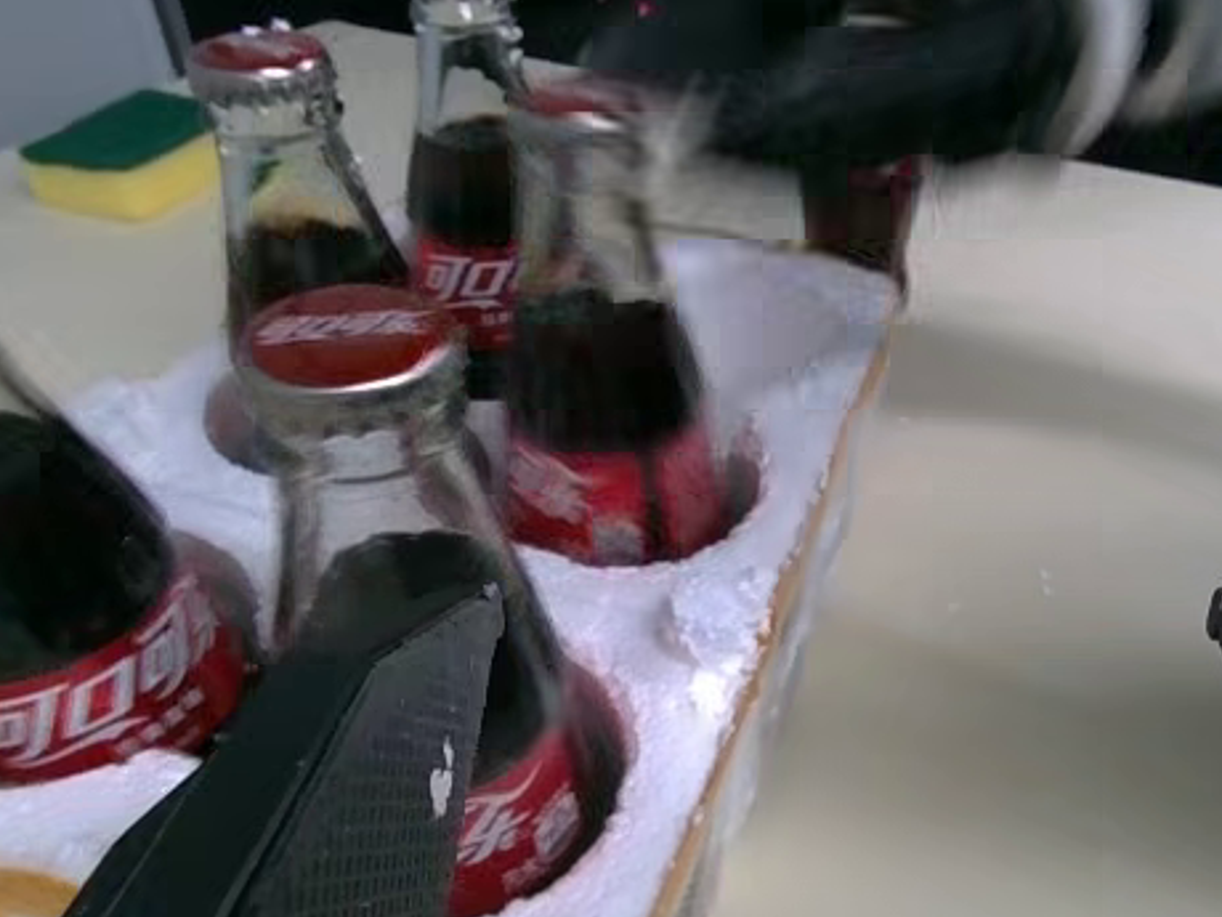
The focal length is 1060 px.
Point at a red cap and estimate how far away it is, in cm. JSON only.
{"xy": [346, 336], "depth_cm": 14.0}
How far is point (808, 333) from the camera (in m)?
0.313
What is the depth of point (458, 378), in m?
0.144
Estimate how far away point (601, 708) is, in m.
0.205
